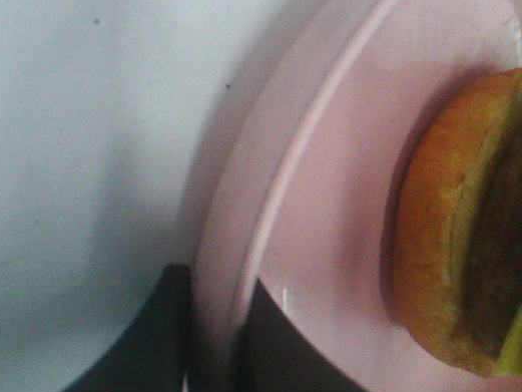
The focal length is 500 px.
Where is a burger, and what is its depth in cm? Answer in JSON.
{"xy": [462, 251], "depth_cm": 13.9}
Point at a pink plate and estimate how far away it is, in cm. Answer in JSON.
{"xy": [322, 190], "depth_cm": 13.1}
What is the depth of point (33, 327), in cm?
9.8
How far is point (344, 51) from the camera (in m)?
0.09
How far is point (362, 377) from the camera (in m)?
0.15
